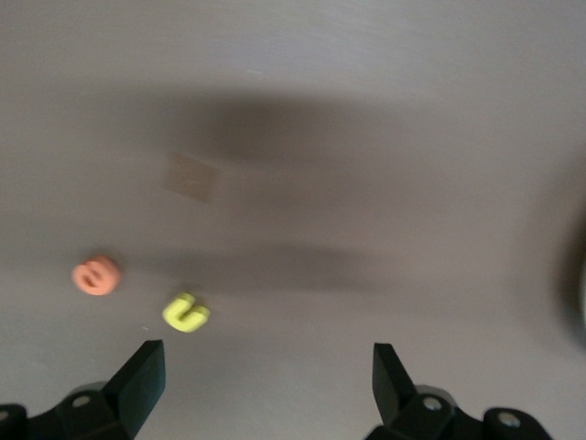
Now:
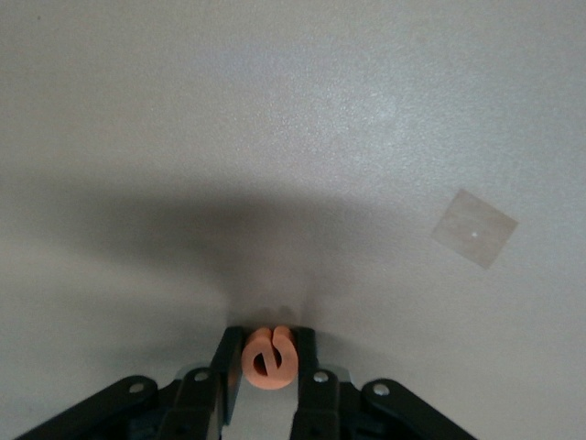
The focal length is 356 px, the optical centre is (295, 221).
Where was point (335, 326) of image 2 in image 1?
[120, 253]
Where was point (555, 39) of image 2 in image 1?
[204, 27]
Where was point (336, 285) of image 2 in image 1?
[111, 227]
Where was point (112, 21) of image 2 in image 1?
out of view
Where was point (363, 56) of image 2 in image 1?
[69, 63]
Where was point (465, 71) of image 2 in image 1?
[145, 62]
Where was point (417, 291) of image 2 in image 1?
[165, 224]
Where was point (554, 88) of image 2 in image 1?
[215, 65]
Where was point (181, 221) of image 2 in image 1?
out of view
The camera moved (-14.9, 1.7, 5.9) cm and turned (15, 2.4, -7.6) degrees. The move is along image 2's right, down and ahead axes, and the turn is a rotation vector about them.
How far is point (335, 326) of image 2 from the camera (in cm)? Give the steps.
Same point in image 1: (120, 253)
Lens distortion: small
Corrected for the turn = (120, 253) rotated by (-15, -2.4, 7.6) degrees = (82, 326)
Shift in x = 82 - 335 = -253 px
Pixels from centre = 82 - 295 = -213 px
Depth = (focal length × move right - pixels from centre × move ahead) / shift = (356 × (-14.9) - (-213) × 5.9) / (-253) = (-5304.4 - (-1256.7)) / (-253) = -4047.7 / (-253) = 16.0 cm
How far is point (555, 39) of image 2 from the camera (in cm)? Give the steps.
Same point in image 1: (204, 27)
Lens distortion: small
Corrected for the turn = (204, 27) rotated by (-15, -2.4, 7.6) degrees = (216, 124)
Shift in x = 216 - 555 = -339 px
Pixels from centre = 216 - 295 = -79 px
Depth = (focal length × move right - pixels from centre × move ahead) / shift = (356 × (-14.9) - (-79) × 5.9) / (-339) = (-5304.4 - (-466.1)) / (-339) = -4838.3 / (-339) = 14.3 cm
